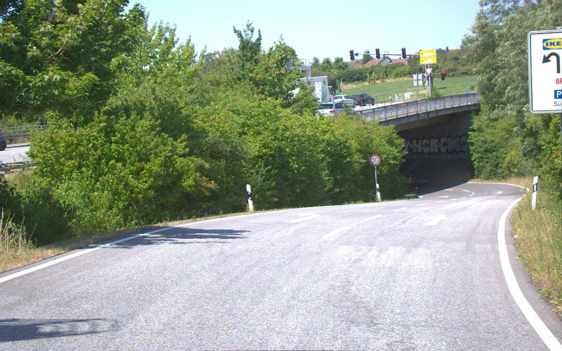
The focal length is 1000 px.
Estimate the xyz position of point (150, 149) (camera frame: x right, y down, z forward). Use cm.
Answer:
(-327, -56, 2555)

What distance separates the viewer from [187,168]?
2652cm

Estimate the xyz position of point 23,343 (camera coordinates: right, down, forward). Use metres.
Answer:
(-2.00, 1.33, 7.84)

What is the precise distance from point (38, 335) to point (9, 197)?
8.88 metres

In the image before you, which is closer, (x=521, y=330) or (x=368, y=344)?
(x=368, y=344)

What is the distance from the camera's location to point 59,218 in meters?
19.7

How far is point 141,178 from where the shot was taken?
82.2 feet

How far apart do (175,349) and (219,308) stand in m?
2.10

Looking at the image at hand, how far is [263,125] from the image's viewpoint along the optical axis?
36.3 metres

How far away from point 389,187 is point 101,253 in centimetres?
4006

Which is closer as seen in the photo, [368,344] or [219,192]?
[368,344]

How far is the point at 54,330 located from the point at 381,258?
7.18 meters

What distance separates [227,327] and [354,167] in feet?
134

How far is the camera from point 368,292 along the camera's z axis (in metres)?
11.1

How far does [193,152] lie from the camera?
2791 cm

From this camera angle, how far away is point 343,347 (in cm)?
791

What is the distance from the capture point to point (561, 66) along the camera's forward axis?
18.5 metres

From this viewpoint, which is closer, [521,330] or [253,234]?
[521,330]

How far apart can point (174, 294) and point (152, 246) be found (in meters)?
5.25

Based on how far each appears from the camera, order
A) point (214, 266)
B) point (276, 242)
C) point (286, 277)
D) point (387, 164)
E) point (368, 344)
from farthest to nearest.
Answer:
point (387, 164)
point (276, 242)
point (214, 266)
point (286, 277)
point (368, 344)

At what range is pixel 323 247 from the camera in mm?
16508

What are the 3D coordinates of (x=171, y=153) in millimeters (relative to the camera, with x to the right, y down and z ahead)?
(-2807, -486, 26149)

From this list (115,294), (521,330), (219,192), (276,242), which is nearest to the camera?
(521,330)
